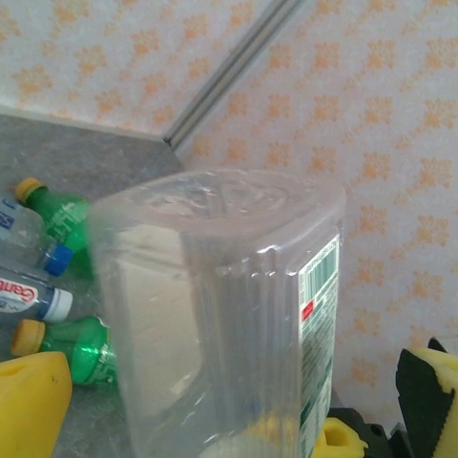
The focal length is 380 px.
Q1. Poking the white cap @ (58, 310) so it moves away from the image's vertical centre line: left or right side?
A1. Right

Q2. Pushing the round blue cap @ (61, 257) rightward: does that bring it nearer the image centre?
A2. Yes

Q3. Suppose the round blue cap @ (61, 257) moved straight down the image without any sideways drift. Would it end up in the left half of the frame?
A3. Yes

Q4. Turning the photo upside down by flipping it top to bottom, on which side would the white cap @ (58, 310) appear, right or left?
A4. Left

